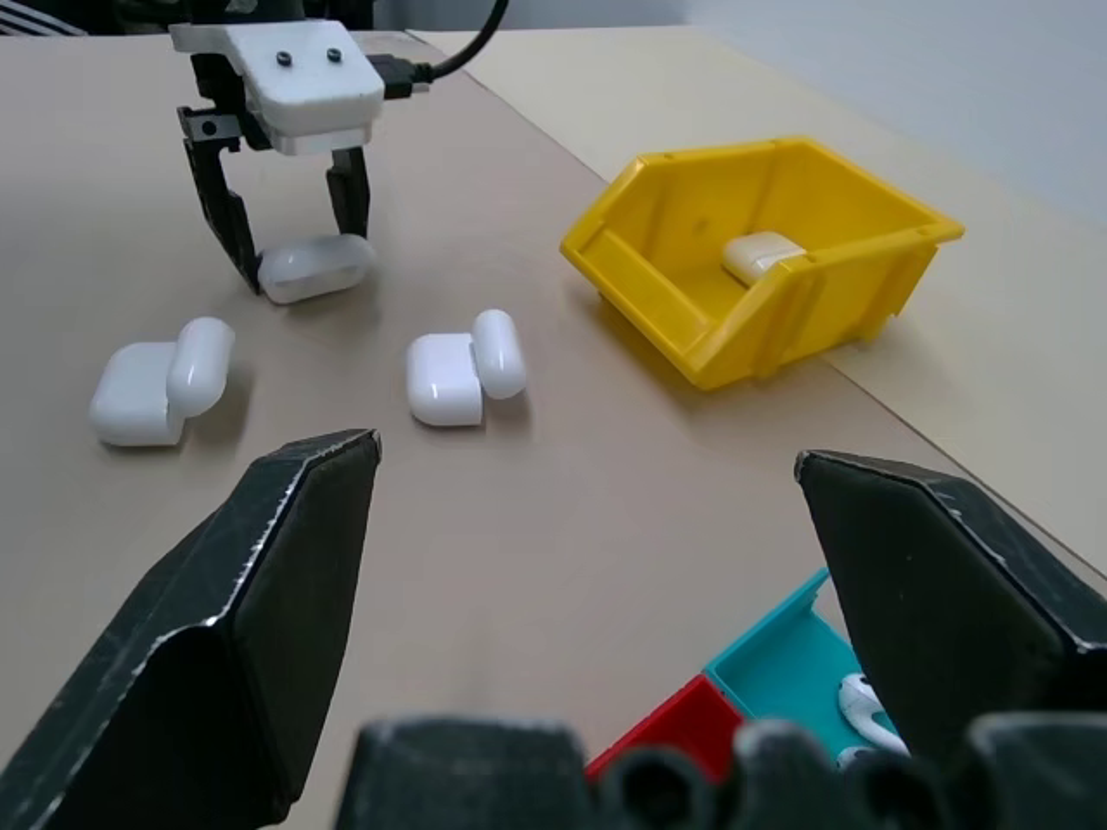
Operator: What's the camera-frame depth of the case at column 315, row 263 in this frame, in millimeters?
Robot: Around 321 millimeters
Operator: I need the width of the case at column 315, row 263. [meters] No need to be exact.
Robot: Around 0.03 meters
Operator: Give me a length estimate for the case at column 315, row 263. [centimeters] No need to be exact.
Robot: Around 5 centimeters
